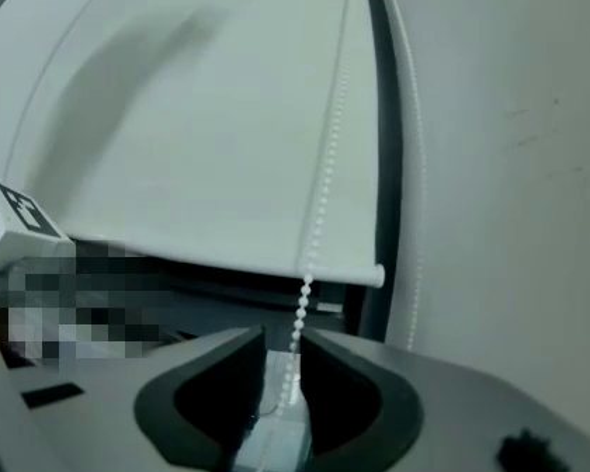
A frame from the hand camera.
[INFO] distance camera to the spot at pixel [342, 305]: 268 millimetres.
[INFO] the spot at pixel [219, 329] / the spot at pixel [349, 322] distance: 182 millimetres.
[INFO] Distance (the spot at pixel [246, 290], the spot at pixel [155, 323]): 170 millimetres.
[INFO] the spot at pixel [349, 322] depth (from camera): 274 millimetres.
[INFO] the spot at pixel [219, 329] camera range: 285 millimetres.
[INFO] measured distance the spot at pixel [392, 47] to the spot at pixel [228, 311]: 457 millimetres.
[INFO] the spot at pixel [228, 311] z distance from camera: 286 millimetres.
